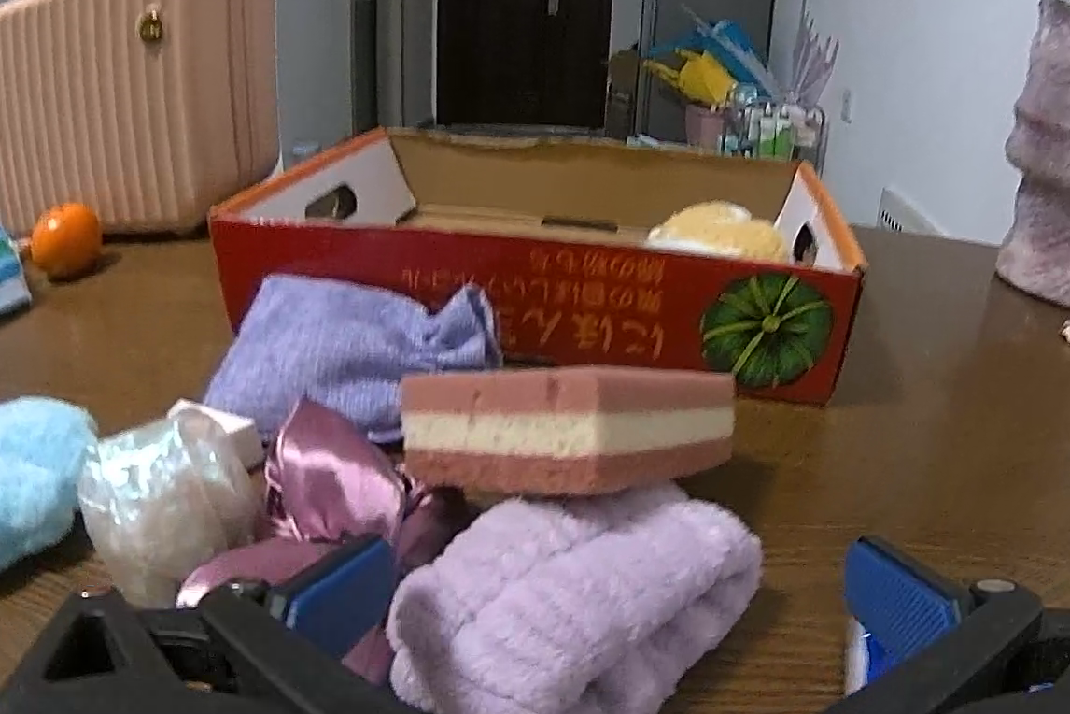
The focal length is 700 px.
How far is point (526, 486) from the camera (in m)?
0.179
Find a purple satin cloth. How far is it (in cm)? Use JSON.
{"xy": [331, 475], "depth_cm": 18.0}
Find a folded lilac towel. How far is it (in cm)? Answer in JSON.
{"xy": [574, 606], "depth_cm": 15.7}
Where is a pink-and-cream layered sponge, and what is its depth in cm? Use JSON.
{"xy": [570, 428], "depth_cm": 17.2}
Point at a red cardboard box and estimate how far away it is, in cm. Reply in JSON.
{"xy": [527, 292], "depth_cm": 31.1}
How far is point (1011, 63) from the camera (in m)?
0.889
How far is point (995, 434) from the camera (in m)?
0.313
